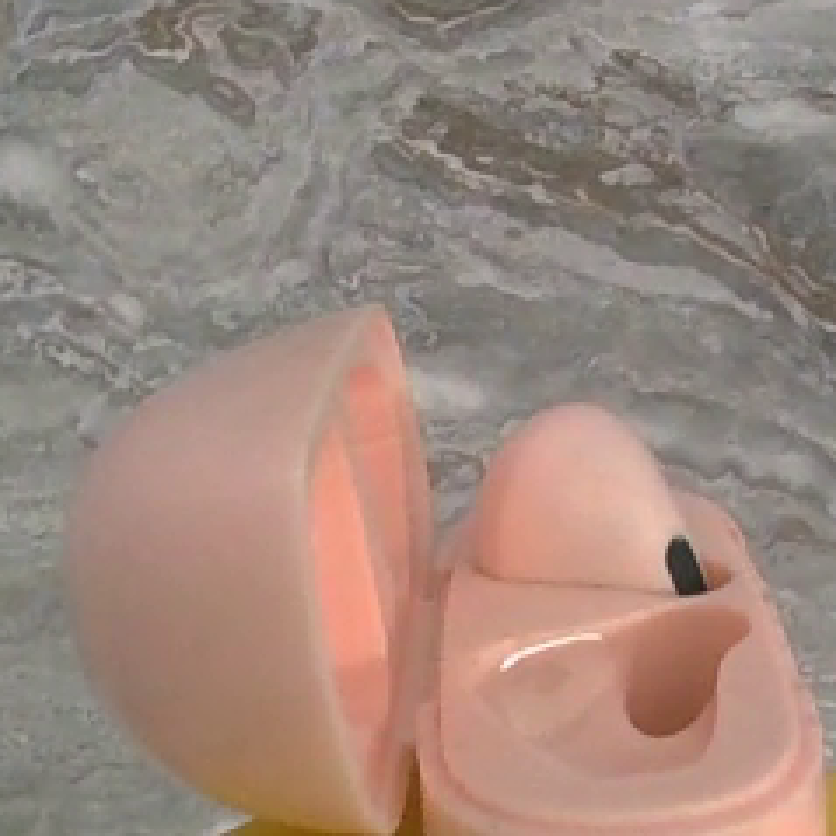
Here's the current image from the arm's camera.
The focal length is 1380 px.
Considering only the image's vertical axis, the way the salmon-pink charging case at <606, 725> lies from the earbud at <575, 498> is down.
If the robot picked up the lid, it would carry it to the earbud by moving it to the right in the frame.
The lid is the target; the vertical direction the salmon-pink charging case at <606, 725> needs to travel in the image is up.
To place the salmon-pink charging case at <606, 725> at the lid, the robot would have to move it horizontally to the left in the image.
